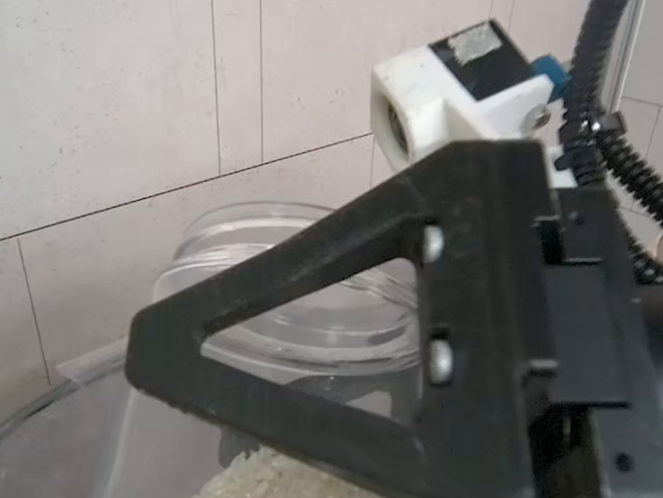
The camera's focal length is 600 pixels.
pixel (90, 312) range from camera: 0.402 m
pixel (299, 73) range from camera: 0.447 m
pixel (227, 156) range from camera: 0.429 m
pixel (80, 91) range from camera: 0.347 m
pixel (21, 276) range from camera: 0.365 m
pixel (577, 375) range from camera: 0.110 m
